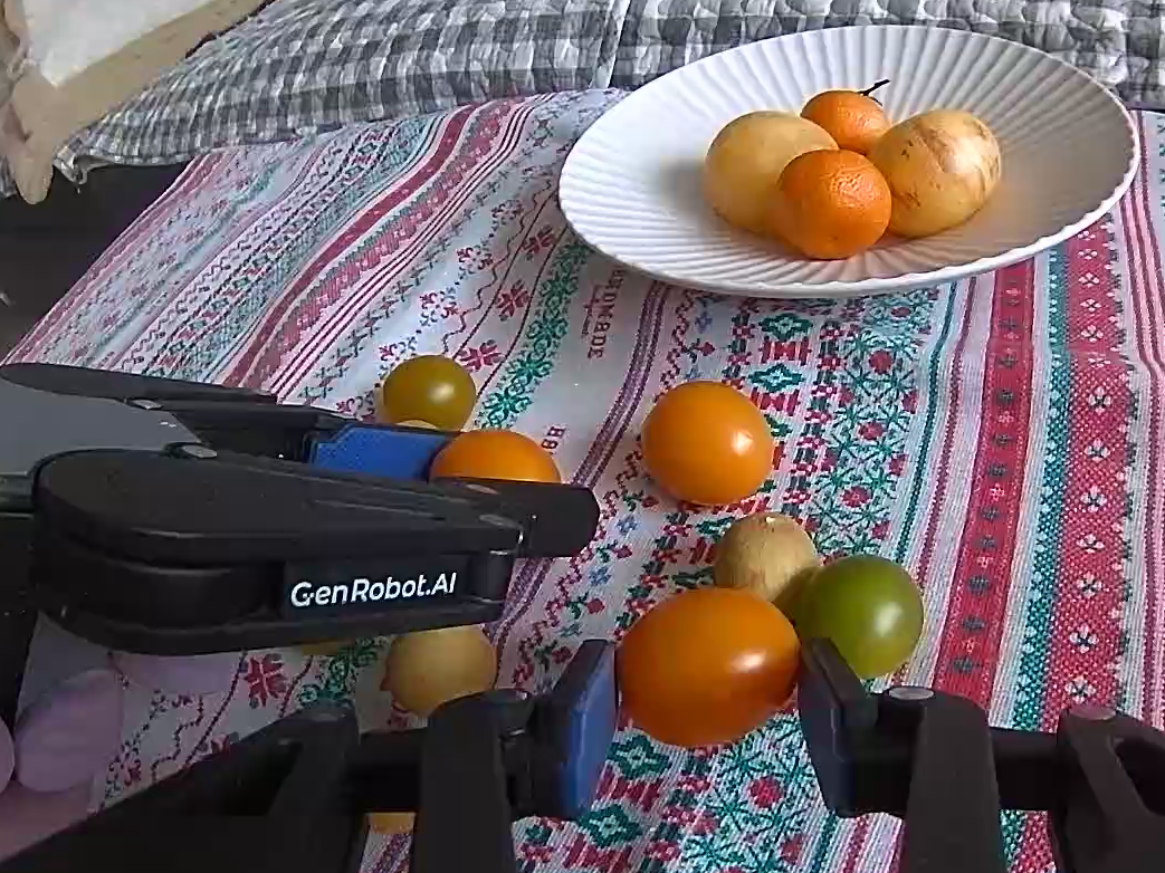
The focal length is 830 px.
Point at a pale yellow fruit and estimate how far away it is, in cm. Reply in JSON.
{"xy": [440, 667], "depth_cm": 18.6}
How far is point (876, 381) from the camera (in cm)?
23.9
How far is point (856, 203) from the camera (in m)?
0.25
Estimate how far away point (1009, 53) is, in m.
0.31
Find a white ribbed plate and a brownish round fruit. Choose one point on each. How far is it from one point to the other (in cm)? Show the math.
White ribbed plate: at (636, 201), depth ≈ 30.0 cm
Brownish round fruit: at (764, 558), depth ≈ 18.9 cm
Offset in the image plane ≈ 12.6 cm
Depth offset = 30.0 - 18.9 = 11.1 cm
Straight-line distance = sqrt(offset in the image plane^2 + depth offset^2) = sqrt(12.6^2 + 11.1^2) = 16.8 cm
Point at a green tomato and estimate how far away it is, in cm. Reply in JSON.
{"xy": [865, 614], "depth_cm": 17.0}
